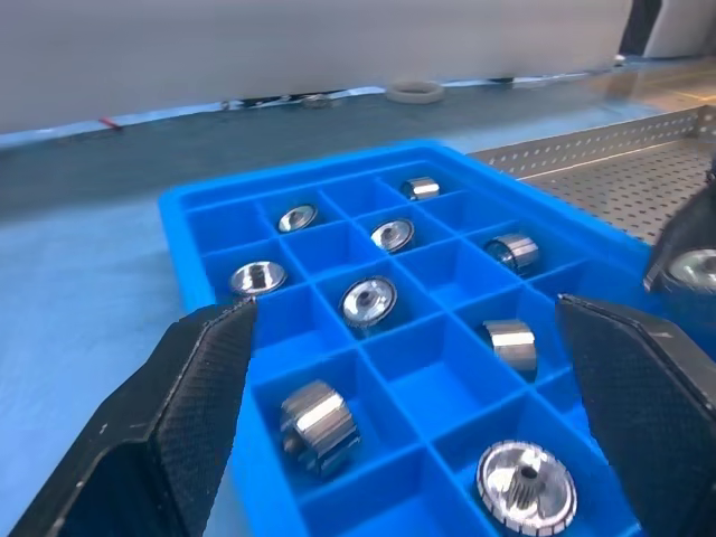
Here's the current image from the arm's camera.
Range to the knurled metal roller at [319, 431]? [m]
around 0.17m
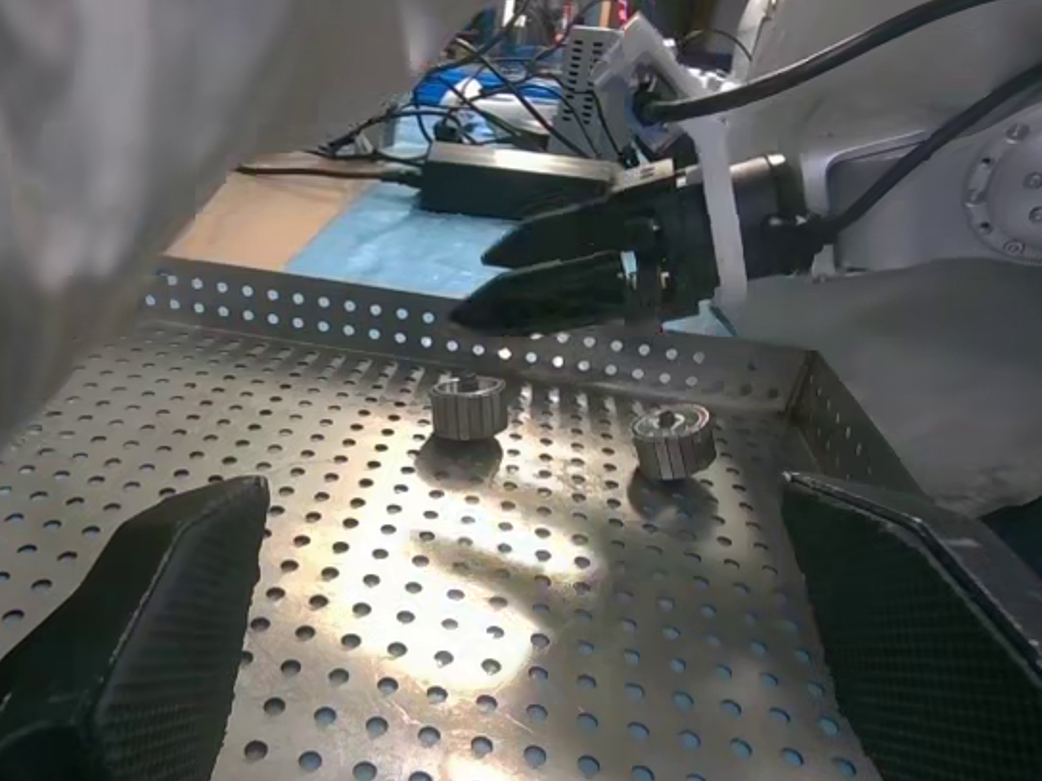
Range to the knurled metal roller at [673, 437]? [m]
around 0.33m
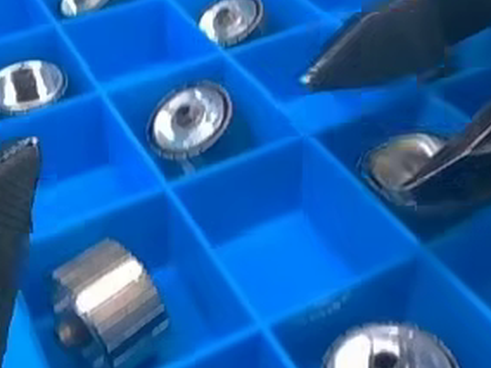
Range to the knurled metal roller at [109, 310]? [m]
around 0.18m
